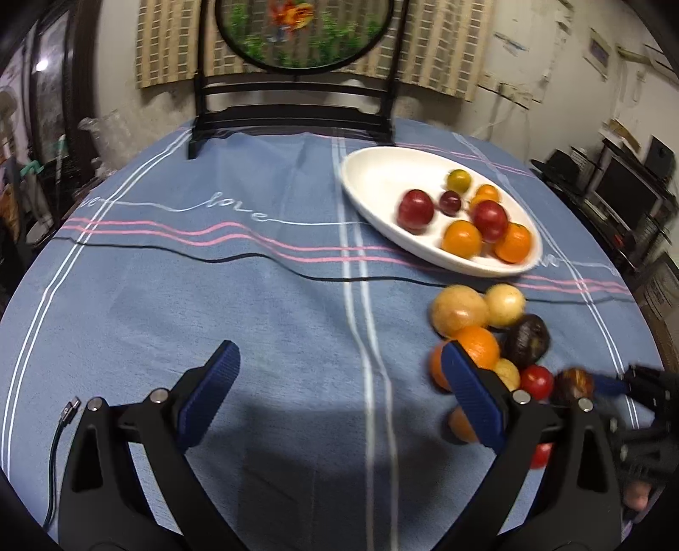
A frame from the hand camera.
The camera depth at the point at [445, 93] is 79.4 centimeters.
Between the point at [273, 348] and the point at [531, 224], the more distant from the lens is the point at [531, 224].
Between the point at [431, 210] and the point at [380, 396], the more distant from the lens is the point at [431, 210].
Judging by eye, the point at [350, 159] is 29.3 centimeters from the camera.
The real-world distance between the point at [431, 210] and the point at [273, 229] is approximately 14.9 centimeters.
In camera coordinates, the point at [273, 229] has a depth of 23.4 centimeters.
